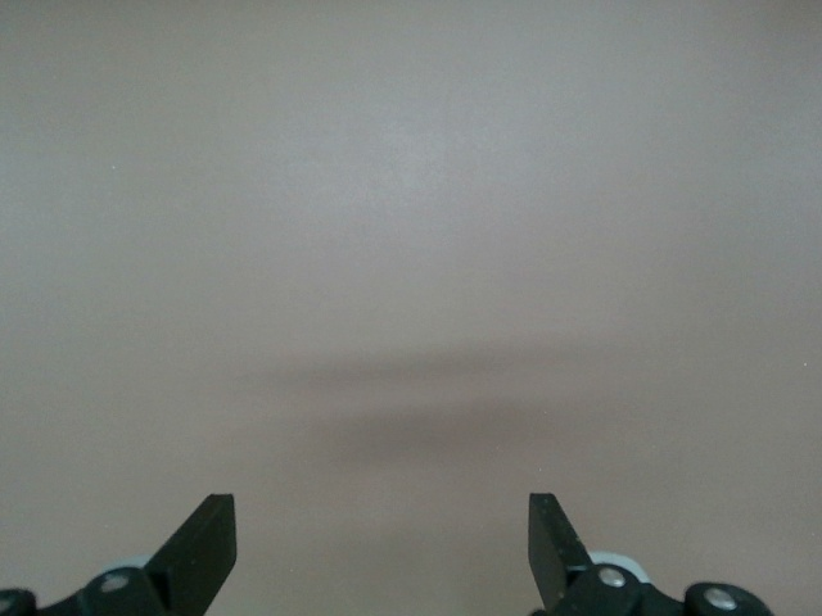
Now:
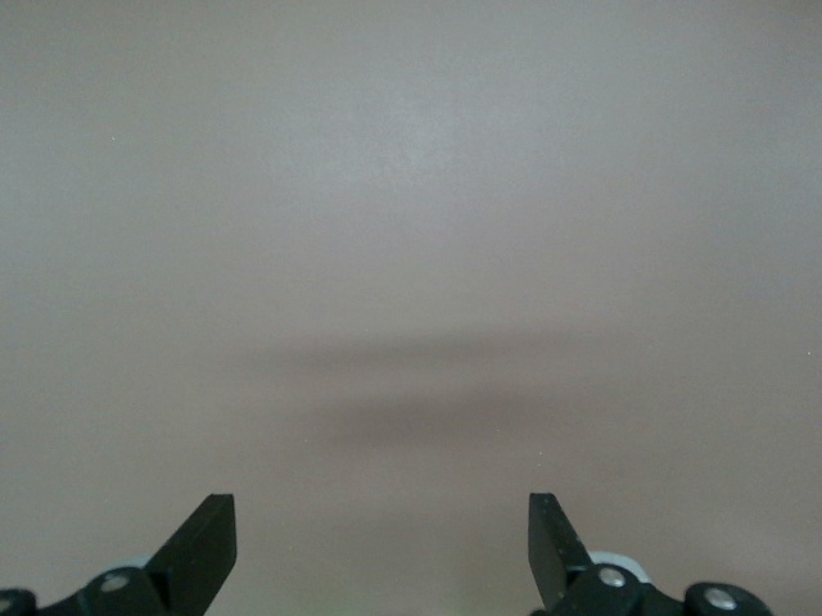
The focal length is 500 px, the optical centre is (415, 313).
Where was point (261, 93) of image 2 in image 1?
[257, 119]
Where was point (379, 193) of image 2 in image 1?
[373, 214]
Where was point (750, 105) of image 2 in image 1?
[734, 123]
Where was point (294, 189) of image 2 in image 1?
[291, 212]
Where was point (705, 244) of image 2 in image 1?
[695, 258]
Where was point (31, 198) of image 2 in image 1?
[35, 225]
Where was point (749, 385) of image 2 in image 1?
[744, 397]
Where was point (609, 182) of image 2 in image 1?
[598, 200]
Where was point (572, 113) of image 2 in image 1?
[560, 133]
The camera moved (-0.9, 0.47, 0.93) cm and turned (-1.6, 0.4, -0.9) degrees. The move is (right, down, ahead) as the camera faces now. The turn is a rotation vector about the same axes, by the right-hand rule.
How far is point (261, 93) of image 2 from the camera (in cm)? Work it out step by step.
Match in image 1: (257, 119)
Lens distortion: small
With the camera's turn undone = (257, 119) rotated by (1.6, -0.4, 0.9) degrees = (255, 100)
Shift in y = 100 − 93 = 7 px, too small to triangulate
Estimated depth ≈ 54.0 cm
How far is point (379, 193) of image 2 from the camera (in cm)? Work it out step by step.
Match in image 1: (373, 214)
Lens distortion: small
With the camera's turn undone = (373, 214) rotated by (1.6, -0.4, 0.9) degrees = (371, 199)
Shift in x = 371 − 379 = -8 px, too small to triangulate
Estimated depth ≈ 55.8 cm
